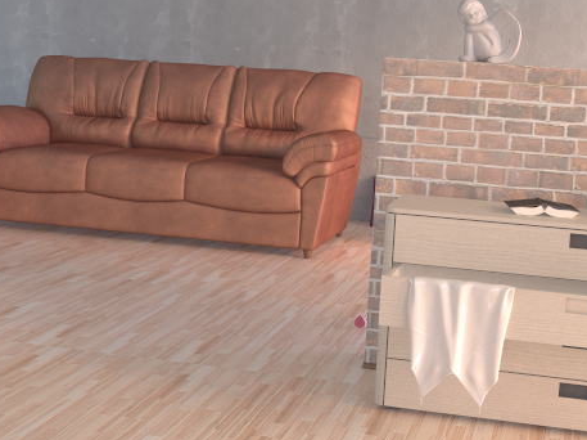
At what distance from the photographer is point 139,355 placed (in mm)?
3929

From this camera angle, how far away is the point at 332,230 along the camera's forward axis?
6.29 meters

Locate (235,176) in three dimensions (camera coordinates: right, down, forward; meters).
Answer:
(-0.30, -0.23, 5.95)

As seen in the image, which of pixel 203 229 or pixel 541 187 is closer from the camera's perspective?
pixel 541 187

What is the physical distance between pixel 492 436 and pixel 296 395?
0.63m

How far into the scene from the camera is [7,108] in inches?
260

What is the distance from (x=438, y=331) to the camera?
10.4 ft

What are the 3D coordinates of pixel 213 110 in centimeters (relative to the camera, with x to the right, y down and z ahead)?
(-47, -64, 666)

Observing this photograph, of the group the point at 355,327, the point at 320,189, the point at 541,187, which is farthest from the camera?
the point at 320,189

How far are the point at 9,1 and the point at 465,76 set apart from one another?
5.12 m

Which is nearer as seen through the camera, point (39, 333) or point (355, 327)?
point (39, 333)

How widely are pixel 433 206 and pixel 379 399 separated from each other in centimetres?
60

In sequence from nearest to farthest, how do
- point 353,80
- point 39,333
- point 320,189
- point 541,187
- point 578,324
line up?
point 578,324
point 541,187
point 39,333
point 320,189
point 353,80

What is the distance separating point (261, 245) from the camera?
5976mm

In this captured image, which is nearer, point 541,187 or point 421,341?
point 421,341

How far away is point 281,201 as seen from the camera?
19.3 ft

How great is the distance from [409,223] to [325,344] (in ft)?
3.23

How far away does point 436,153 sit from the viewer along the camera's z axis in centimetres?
378

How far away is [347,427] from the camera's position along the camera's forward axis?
3.30 meters

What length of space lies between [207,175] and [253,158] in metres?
0.46

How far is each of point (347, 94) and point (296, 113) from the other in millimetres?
318

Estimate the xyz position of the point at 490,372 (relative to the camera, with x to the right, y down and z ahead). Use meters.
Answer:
(0.54, 0.41, 3.15)

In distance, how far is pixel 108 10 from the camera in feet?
25.8
